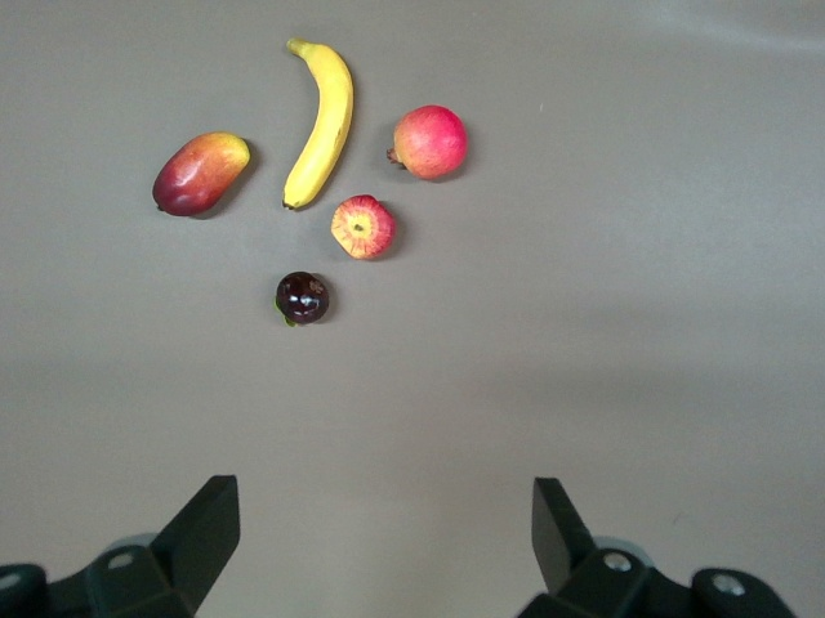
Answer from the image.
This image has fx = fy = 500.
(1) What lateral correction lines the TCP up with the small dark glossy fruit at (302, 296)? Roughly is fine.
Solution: left: 12 cm
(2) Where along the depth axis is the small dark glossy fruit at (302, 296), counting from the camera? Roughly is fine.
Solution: 56 cm
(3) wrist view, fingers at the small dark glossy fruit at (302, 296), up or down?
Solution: up
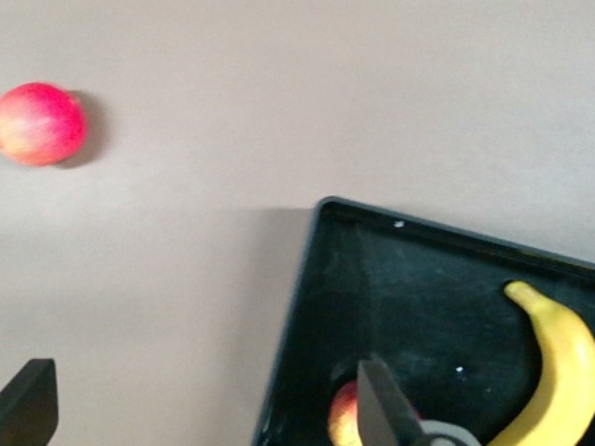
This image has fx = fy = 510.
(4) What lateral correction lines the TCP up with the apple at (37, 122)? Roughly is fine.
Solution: left: 16 cm
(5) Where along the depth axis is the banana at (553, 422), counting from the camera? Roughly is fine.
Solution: 38 cm
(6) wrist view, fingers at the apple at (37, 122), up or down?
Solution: up
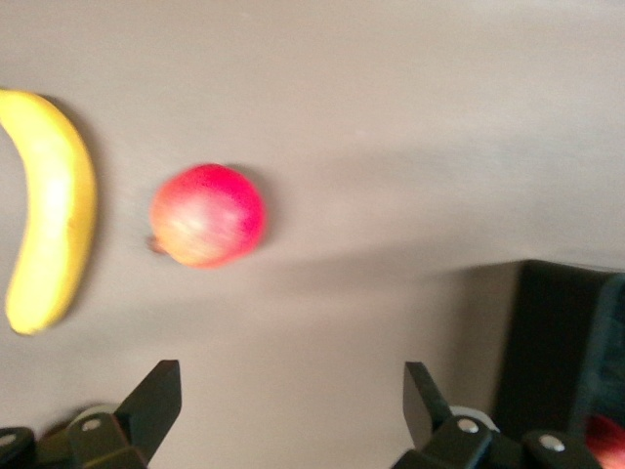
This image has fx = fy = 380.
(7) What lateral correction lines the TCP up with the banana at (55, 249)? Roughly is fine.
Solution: left: 18 cm
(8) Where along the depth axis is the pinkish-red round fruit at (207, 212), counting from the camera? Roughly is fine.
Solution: 24 cm
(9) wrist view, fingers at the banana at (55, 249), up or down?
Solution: up
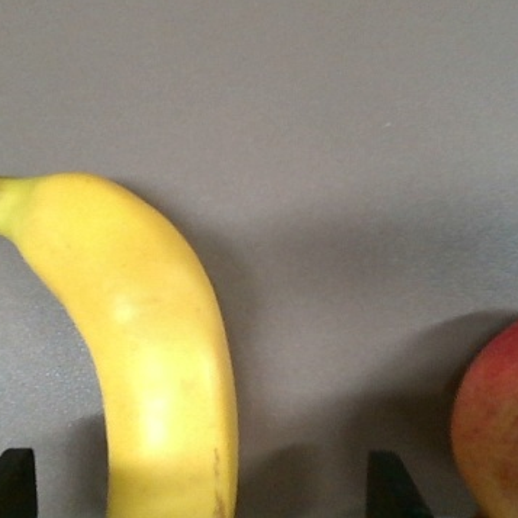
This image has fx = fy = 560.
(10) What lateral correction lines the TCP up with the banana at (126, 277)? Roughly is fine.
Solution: left: 2 cm
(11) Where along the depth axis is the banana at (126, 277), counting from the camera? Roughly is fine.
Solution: 15 cm
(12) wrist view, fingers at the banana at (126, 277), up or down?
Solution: up
